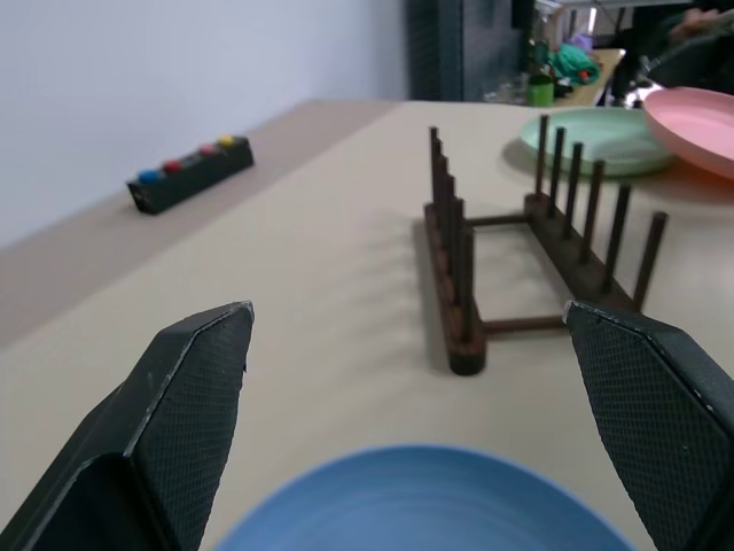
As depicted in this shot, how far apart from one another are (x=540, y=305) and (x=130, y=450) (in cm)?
30.5

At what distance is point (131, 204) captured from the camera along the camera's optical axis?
1.920 feet

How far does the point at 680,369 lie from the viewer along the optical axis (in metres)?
0.068

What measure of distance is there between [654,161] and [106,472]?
547 millimetres

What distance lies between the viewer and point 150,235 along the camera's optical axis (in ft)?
1.648

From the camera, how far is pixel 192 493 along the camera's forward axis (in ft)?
0.227

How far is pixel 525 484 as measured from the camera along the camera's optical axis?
0.191m

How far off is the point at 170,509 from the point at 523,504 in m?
0.168

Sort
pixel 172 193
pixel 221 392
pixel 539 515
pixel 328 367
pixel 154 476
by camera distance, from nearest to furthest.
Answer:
pixel 154 476 < pixel 221 392 < pixel 539 515 < pixel 328 367 < pixel 172 193

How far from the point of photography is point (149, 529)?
6.2 cm

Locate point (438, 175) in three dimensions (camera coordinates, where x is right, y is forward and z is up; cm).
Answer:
(5.7, 36.5, 8.4)

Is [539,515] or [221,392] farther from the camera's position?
[539,515]

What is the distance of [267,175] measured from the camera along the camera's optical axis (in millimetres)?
617

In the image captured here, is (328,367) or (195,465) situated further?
(328,367)

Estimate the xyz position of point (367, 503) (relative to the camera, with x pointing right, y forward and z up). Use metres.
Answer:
(0.000, 0.203, -0.100)

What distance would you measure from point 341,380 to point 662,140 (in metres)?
0.400

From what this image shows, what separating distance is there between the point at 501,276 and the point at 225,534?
25.6 centimetres

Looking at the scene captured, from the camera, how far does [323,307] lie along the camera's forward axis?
1.143 ft

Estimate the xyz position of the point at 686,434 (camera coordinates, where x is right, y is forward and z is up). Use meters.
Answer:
(0.046, 0.065, -0.022)

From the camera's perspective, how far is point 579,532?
6.89 inches

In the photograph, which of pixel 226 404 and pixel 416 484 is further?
pixel 416 484

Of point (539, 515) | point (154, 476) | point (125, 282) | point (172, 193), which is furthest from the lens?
point (172, 193)
